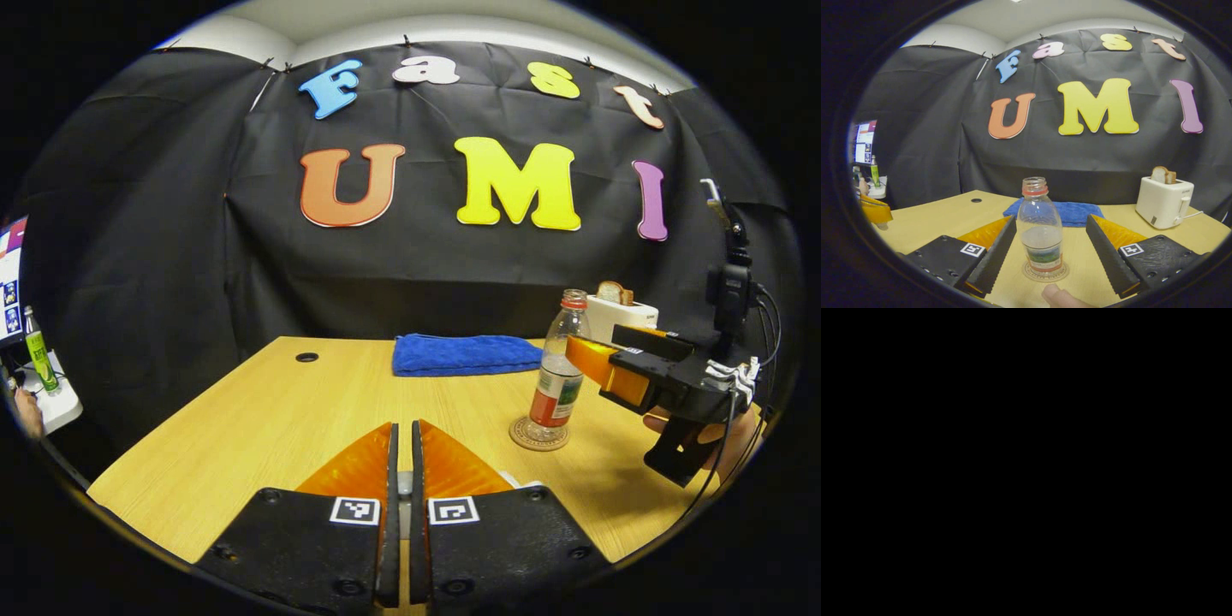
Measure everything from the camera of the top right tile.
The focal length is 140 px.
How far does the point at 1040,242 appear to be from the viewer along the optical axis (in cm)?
13.6

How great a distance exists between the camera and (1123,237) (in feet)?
0.23

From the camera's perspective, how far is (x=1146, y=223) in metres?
0.26

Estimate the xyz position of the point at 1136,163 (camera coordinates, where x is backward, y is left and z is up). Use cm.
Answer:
(-41.2, -42.0, -3.9)

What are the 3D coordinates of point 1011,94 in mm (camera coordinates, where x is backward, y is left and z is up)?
(-830, 115, 440)

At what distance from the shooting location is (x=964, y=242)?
7.5cm

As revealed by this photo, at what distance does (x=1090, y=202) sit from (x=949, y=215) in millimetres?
596

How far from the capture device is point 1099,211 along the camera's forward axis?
0.41 metres

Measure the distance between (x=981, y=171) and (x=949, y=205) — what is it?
37.4cm

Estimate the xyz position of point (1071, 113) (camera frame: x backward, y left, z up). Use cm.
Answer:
(-58.8, -19.9, 21.1)

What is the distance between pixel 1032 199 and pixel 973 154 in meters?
0.86

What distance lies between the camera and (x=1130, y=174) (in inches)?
16.74

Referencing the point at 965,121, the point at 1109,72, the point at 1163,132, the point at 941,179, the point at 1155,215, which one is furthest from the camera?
the point at 965,121

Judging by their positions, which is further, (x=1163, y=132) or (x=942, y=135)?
(x=942, y=135)

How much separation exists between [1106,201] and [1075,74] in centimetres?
74.1

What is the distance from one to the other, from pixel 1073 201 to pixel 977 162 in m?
0.66

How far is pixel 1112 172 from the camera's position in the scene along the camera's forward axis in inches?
18.40

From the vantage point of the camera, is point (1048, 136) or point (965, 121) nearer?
point (1048, 136)

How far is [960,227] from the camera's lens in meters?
0.35

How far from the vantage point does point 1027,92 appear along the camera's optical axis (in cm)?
75.8

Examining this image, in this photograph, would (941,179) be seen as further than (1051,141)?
Yes

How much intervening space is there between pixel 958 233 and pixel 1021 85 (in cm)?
91.9

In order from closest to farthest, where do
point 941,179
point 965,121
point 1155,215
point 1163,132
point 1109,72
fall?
point 1155,215, point 1163,132, point 1109,72, point 941,179, point 965,121
